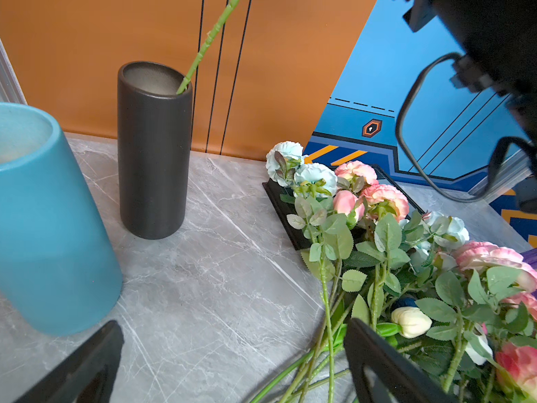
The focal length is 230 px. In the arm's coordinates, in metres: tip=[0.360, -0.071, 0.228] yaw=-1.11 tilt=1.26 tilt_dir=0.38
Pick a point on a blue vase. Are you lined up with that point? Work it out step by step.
Blue vase: pixel (10, 212)
Going straight down, the gripper lands at: (188, 401)
Error right in the picture ≈ -0.128 m
Error up in the picture ≈ 0.059 m
Picture right, in the arm's axes = (cos(yaw), sin(yaw)) = (cos(-1.11), sin(-1.11)) = (0.445, -0.896)
Picture up, in the arm's axes = (-sin(yaw), cos(yaw)) = (0.896, 0.445)
Move = error right · picture right + error up · picture up = -0.128 · (0.445, -0.896) + 0.059 · (0.896, 0.445) = (-0.004, 0.141) m
Target = tip + move = (0.360, -0.071) + (-0.004, 0.141) = (0.356, 0.070) m
Distance to move = √((-0.004)² + 0.141²) = 0.141 m
Lined up (within 0.02 m)? 0.141 ≥ 0.02, so no
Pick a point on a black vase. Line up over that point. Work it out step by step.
Black vase: pixel (153, 153)
Going straight down, the gripper lands at: (188, 401)
Error right in the picture ≈ -0.077 m
Error up in the picture ≈ 0.182 m
Picture right, in the arm's axes = (cos(yaw), sin(yaw)) = (cos(-1.11), sin(-1.11)) = (0.445, -0.896)
Picture up, in the arm's axes = (-sin(yaw), cos(yaw)) = (0.896, 0.445)
Move = error right · picture right + error up · picture up = -0.077 · (0.445, -0.896) + 0.182 · (0.896, 0.445) = (0.129, 0.150) m
Target = tip + move = (0.360, -0.071) + (0.129, 0.150) = (0.489, 0.079) m
Distance to move = √(0.129² + 0.150²) = 0.198 m
Lined up already (within 0.02 m)? 0.198 ≥ 0.02, so no
